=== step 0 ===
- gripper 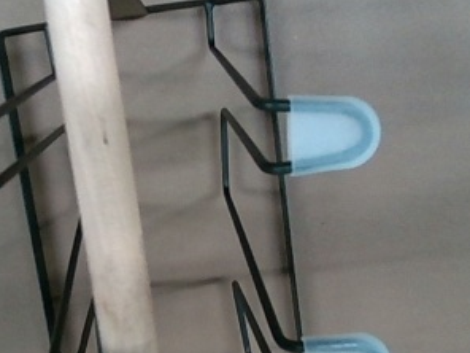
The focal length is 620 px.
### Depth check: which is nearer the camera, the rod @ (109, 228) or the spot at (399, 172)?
the rod @ (109, 228)

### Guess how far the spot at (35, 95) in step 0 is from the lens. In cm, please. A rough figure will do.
30 cm

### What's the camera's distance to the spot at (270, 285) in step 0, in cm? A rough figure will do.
33 cm

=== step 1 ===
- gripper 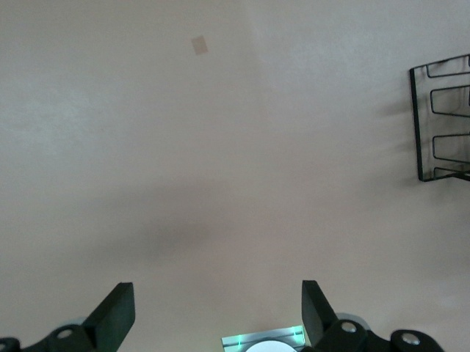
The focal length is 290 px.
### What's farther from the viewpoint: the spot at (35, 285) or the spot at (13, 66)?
the spot at (35, 285)

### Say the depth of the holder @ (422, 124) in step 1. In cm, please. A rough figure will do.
56 cm

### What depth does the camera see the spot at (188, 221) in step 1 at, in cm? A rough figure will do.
61 cm

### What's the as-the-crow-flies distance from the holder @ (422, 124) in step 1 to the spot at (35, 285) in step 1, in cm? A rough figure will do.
91 cm

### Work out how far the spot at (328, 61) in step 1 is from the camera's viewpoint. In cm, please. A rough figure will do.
54 cm

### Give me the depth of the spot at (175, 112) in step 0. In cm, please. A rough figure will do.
31 cm

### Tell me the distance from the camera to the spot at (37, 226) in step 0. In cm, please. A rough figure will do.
31 cm

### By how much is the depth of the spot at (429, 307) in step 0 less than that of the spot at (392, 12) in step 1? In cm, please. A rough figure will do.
17 cm

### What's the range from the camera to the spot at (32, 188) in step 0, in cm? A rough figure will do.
31 cm

